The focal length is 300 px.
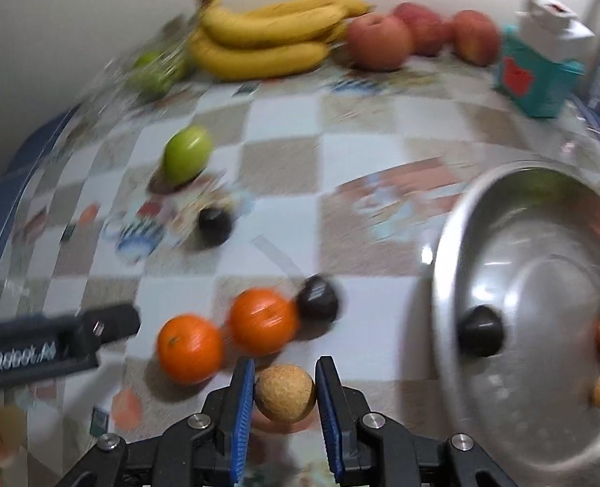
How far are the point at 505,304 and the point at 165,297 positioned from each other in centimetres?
23.1

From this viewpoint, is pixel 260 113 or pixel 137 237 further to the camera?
pixel 260 113

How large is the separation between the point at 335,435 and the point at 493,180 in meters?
0.175

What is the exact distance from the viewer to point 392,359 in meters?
0.153

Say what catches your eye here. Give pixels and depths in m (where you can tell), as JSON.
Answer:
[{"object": "steel tray", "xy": [540, 465]}, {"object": "small tan fruit", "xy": [284, 393], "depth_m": 0.104}]

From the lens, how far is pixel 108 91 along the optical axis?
0.314m

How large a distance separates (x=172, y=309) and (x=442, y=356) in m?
0.169

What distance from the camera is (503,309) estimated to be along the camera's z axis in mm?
153

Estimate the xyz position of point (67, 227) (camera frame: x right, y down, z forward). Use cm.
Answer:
(-25.3, -2.9, 25.4)

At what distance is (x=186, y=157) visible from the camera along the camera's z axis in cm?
21.8

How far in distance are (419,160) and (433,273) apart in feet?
0.306

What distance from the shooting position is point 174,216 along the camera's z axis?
22.6cm

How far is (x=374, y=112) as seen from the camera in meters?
0.245

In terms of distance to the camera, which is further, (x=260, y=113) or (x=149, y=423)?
(x=260, y=113)

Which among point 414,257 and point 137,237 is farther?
point 137,237

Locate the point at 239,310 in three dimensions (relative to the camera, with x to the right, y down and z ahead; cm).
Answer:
(-3.2, 3.5, 14.9)

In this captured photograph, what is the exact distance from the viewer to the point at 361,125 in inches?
9.37

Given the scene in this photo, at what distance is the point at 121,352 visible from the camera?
0.583ft
